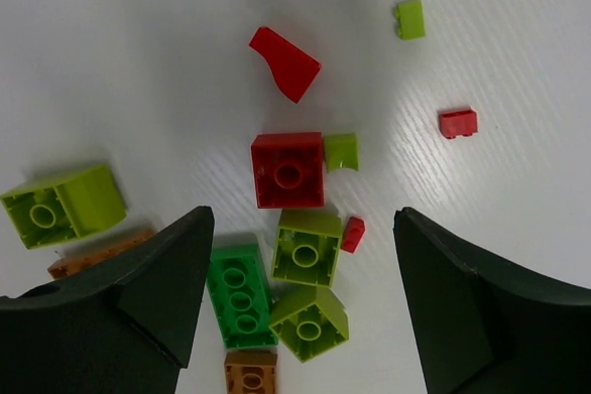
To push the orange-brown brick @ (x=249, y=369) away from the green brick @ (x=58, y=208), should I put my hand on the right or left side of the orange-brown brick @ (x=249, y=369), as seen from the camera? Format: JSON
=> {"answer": "left"}
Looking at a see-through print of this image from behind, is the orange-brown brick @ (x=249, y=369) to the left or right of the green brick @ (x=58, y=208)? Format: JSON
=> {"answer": "left"}
